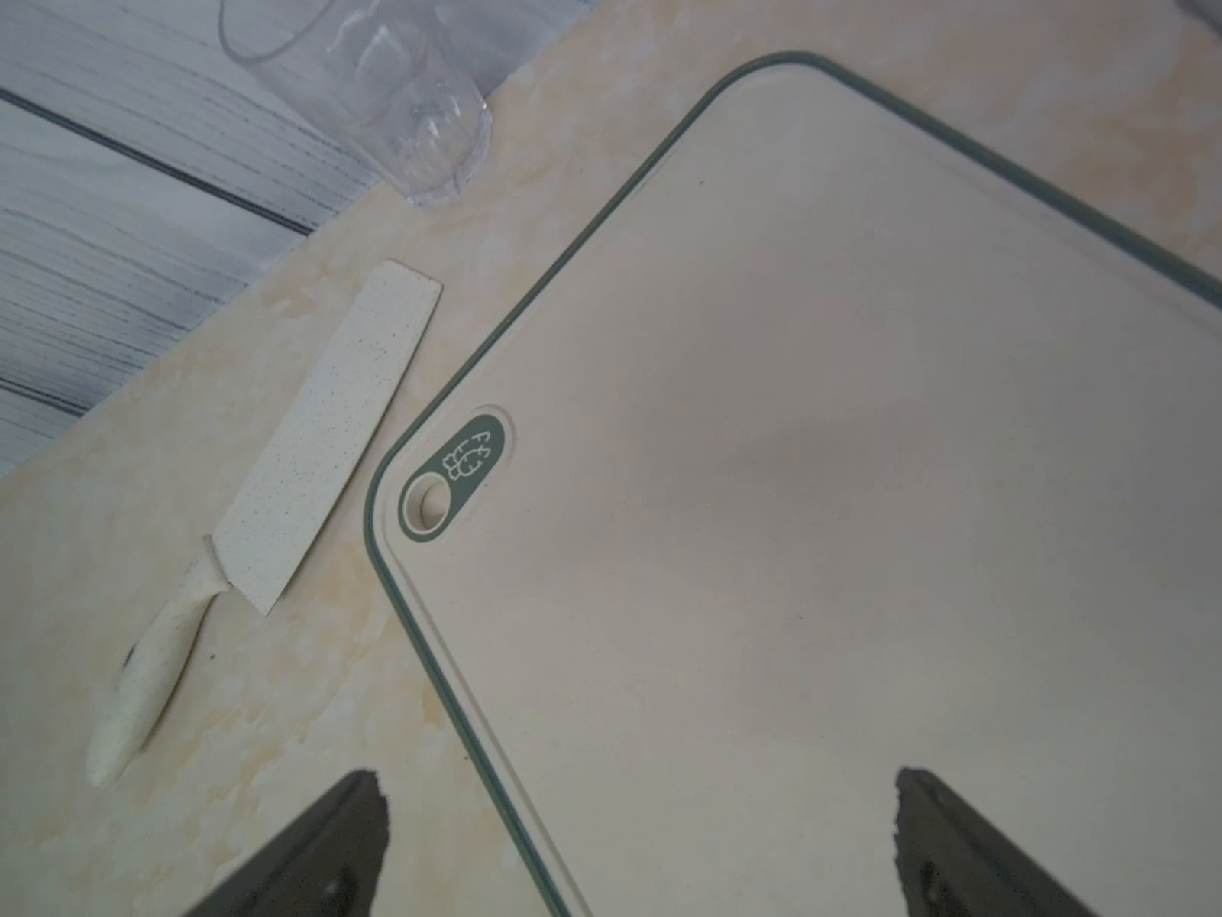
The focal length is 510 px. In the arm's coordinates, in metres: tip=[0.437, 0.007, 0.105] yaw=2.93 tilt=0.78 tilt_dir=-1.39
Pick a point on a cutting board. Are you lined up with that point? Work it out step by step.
Cutting board: pixel (875, 479)
Going straight down, the gripper lands at: (741, 693)
Offset right in the picture ~ 0.050 m
Offset up in the picture ~ 0.069 m
Picture right, in the arm's axes = (cos(yaw), sin(yaw)) = (cos(2.93), sin(2.93)) = (-0.978, 0.210)
Picture up, in the arm's axes = (-sin(yaw), cos(yaw)) = (-0.210, -0.978)
Move = offset right * picture right + offset up * picture up = 0.050 * (-0.978, 0.210) + 0.069 * (-0.210, -0.978) = (-0.063, -0.057) m
Target = tip + move = (0.437, 0.007) + (-0.063, -0.057) = (0.374, -0.050) m
Length of the move = sqrt((-0.063)**2 + (-0.057)**2) = 0.085 m
Lined up (within 0.02 m)? 0.085 >= 0.02, so no
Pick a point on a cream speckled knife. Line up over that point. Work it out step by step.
Cream speckled knife: pixel (264, 536)
Going straight down, the gripper lands at: (741, 693)
Offset right in the picture ~ -0.259 m
Offset up in the picture ~ 0.060 m
Picture right, in the arm's axes = (cos(yaw), sin(yaw)) = (cos(2.93), sin(2.93)) = (-0.978, 0.210)
Picture up, in the arm's axes = (-sin(yaw), cos(yaw)) = (-0.210, -0.978)
Move = offset right * picture right + offset up * picture up = -0.259 * (-0.978, 0.210) + 0.060 * (-0.210, -0.978) = (0.241, -0.113) m
Target = tip + move = (0.437, 0.007) + (0.241, -0.113) = (0.678, -0.106) m
Length of the move = sqrt(0.241**2 + (-0.113)**2) = 0.266 m
Lined up before the move (within 0.02 m)? 0.266 >= 0.02, so no
